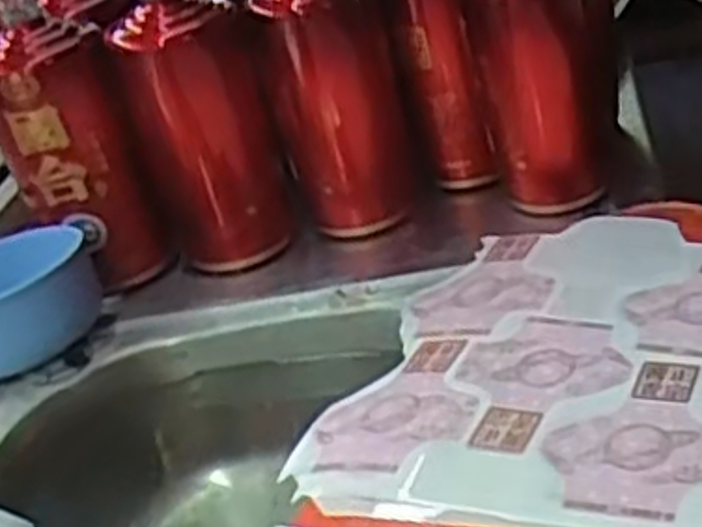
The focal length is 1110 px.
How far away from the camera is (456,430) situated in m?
0.541

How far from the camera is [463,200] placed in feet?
2.539

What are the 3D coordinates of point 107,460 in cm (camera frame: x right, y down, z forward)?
(-13.9, 11.3, 69.1)

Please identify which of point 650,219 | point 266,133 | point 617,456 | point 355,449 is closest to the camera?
point 617,456

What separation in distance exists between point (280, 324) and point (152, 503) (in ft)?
0.422

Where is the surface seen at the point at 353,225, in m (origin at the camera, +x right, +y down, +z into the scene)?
(0.003, -0.026, 0.765)

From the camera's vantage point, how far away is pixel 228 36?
0.700 metres

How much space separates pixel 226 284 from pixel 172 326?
0.050 metres

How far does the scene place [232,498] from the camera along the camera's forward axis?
2.290ft

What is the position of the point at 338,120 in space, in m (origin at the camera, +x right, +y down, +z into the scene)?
(-0.008, -0.094, 0.739)

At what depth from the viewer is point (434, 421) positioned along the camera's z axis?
55.2 centimetres

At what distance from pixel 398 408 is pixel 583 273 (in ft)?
0.464

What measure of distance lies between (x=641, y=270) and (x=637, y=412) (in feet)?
0.408

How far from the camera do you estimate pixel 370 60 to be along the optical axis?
2.352 feet

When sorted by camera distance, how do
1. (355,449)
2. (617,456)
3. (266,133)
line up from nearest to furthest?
(617,456), (355,449), (266,133)

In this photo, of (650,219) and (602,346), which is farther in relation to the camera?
(650,219)

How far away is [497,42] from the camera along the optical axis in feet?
2.190

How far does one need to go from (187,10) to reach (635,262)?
0.299 meters

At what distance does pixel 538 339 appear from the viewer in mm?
586

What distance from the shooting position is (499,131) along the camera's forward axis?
2.290ft

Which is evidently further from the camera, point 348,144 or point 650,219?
point 348,144

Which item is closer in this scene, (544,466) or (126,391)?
(544,466)

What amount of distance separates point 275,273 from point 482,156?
15.8 cm
